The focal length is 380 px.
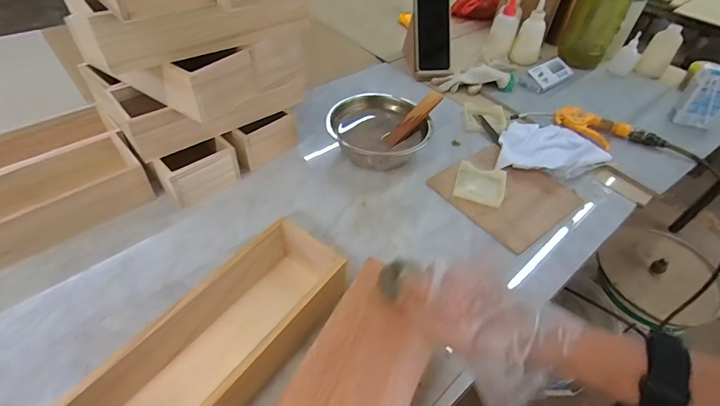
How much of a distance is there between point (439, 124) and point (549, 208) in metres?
0.26

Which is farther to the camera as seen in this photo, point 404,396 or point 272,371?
point 272,371

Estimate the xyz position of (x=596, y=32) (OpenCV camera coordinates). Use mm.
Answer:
(580, -418, 931)

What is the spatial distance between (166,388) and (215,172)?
0.971ft

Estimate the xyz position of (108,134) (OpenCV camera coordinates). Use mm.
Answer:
(-382, -103, 577)

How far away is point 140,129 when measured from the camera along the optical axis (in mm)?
498

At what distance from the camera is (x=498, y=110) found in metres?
0.78

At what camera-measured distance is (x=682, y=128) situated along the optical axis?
804 mm

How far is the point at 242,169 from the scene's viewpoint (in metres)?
0.62

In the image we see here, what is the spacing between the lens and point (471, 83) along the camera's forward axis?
84.7 cm

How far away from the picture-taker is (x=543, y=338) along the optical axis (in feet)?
0.98

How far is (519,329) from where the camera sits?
0.992ft

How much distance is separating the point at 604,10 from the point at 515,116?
16.08 inches

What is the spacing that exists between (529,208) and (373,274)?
1.110 ft

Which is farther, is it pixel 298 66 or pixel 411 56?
pixel 411 56

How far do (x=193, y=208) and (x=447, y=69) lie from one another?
629 mm

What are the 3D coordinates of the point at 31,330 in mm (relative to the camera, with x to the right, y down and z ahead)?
(-355, 137, 411)

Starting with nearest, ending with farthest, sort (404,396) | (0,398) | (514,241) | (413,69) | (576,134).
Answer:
(404,396) < (0,398) < (514,241) < (576,134) < (413,69)

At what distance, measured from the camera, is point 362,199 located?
586 millimetres

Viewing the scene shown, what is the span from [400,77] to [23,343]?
2.629 ft

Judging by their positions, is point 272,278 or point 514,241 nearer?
point 272,278

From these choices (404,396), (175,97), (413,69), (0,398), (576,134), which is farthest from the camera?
(413,69)

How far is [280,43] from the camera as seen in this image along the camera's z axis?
1.792 feet
